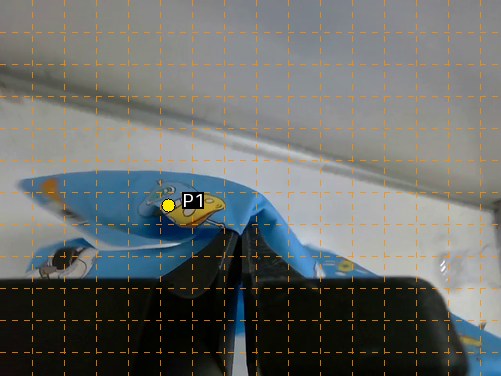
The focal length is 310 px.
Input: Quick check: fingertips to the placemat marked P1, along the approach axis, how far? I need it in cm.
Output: 0.7cm more.
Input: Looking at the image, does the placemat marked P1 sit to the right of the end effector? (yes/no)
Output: no
